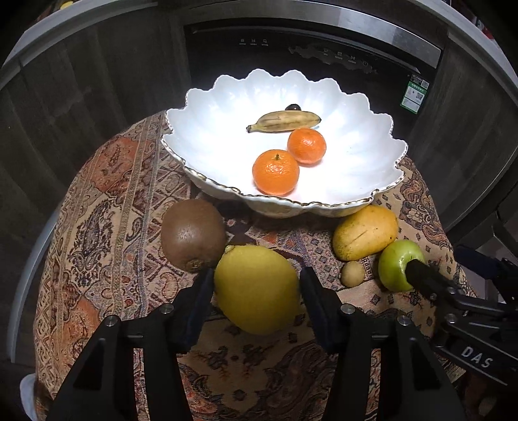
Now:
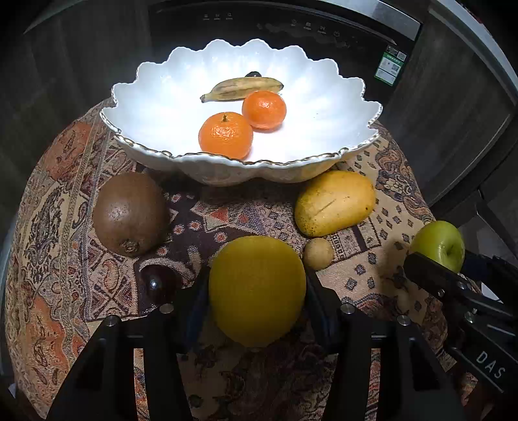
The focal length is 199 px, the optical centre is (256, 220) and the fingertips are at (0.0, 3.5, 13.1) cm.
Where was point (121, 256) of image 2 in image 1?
[180, 270]
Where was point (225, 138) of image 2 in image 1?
[278, 175]
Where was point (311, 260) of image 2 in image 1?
[347, 279]
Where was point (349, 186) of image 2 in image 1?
[377, 219]
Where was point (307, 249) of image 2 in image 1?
[344, 270]
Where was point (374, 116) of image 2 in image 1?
[401, 155]
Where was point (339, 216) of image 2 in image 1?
[369, 244]
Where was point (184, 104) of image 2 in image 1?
[232, 133]
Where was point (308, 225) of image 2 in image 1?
[344, 251]
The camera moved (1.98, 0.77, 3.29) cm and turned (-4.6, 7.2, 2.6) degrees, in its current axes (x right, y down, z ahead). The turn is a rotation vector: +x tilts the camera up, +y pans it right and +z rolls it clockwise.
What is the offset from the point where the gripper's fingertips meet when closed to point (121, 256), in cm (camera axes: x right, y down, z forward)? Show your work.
Match in image 1: (180, 270)
Lens distortion: too large to triangulate
Estimated depth ≈ 13.3 cm
Right of the camera ≈ -11.0 cm
Down from the camera ≈ 2.9 cm
From the fingertips = (right, down, depth) - fingertips = (-11.0, 2.9, 13.3) - (0.0, 3.5, 13.1) = (-11.0, -0.6, 0.2) cm
If I closed now, would that point be between the fingertips? no
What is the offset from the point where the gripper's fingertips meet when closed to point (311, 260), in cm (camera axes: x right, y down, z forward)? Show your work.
Match in image 1: (347, 279)
Lens distortion: too large to triangulate
Estimated depth ≈ 13.4 cm
Right of the camera ≈ 3.9 cm
Down from the camera ≈ 2.8 cm
From the fingertips = (right, down, depth) - fingertips = (3.9, 2.8, 13.4) - (0.0, 3.5, 13.1) = (3.9, -0.7, 0.3) cm
If I closed now, would that point be between the fingertips? maybe
